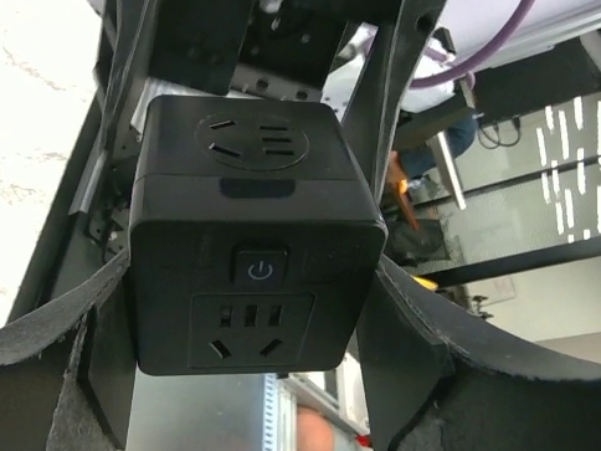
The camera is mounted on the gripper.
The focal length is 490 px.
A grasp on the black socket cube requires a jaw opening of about 5.6 cm.
